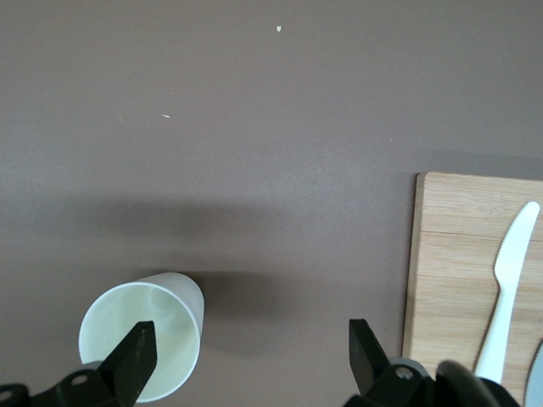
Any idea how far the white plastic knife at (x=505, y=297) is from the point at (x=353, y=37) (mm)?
My estimate is 265 mm.
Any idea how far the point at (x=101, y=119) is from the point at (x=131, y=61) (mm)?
My estimate is 57 mm.
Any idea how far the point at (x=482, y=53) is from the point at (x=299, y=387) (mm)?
My estimate is 346 mm.
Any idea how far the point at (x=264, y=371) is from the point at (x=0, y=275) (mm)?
My estimate is 242 mm.
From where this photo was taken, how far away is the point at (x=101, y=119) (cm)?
Close to 28.2 cm.
